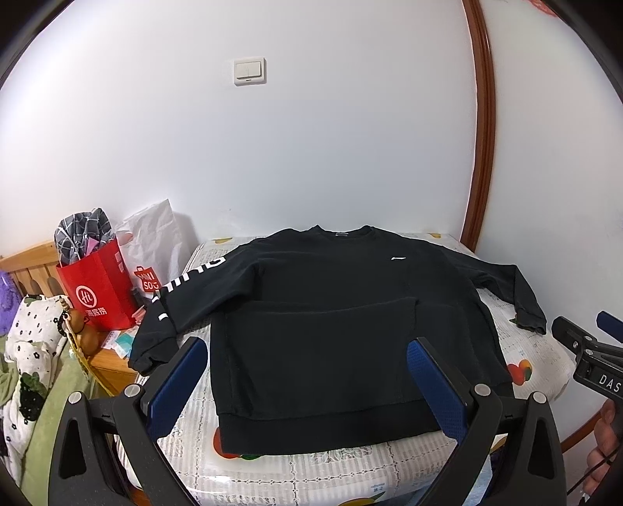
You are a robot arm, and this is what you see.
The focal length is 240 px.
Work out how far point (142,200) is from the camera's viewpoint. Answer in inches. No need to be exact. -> 25 inches
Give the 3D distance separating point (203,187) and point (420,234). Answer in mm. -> 751 millimetres
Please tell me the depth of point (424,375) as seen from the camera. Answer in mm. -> 87 millimetres
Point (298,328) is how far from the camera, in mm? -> 378 millimetres
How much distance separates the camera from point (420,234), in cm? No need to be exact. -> 80 centimetres
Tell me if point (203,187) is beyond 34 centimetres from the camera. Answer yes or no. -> yes
